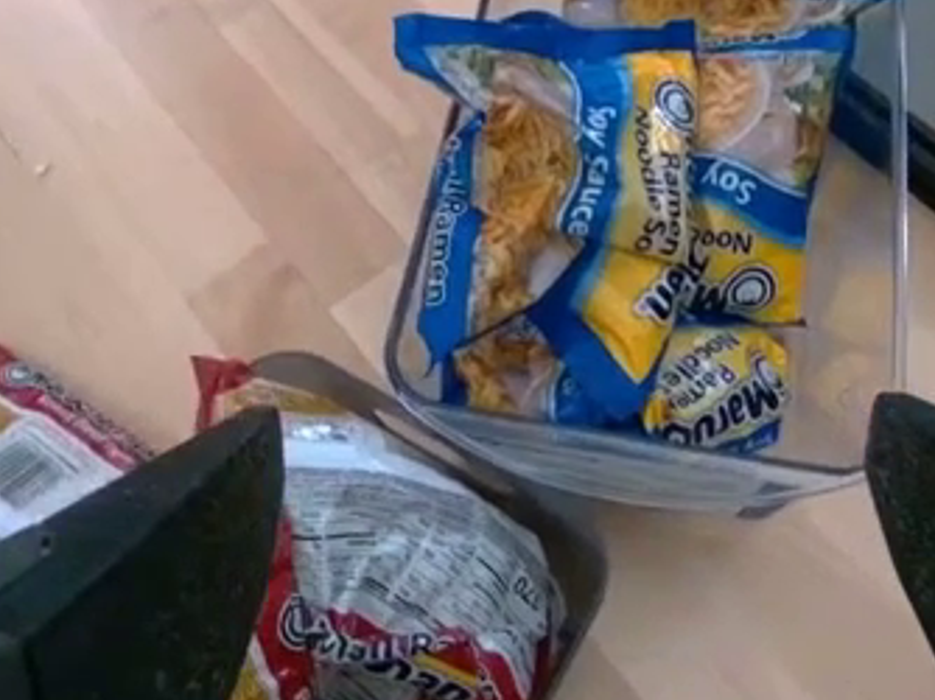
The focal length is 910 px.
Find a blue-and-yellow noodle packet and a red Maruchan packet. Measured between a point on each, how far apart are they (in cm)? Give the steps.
Blue-and-yellow noodle packet: pixel (720, 399), depth ≈ 31.3 cm
Red Maruchan packet: pixel (421, 609), depth ≈ 25.4 cm
Difference in the image plane ≈ 11.2 cm
Depth difference = 31.3 - 25.4 = 5.9 cm
Distance = sqrt(difference in the image plane^2 + depth difference^2) = sqrt(11.2^2 + 5.9^2) = 12.7 cm
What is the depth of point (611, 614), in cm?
33.6
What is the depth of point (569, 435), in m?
0.263
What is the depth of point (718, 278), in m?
0.324
